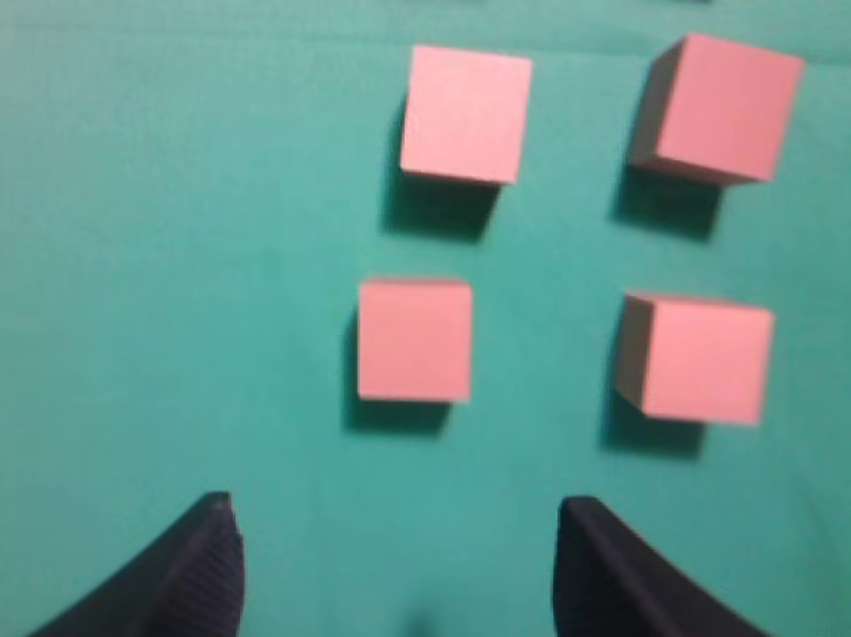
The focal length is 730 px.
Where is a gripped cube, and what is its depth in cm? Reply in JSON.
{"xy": [691, 363], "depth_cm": 19.2}
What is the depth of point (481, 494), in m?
0.230
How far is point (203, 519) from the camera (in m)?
0.103
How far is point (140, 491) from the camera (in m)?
0.232
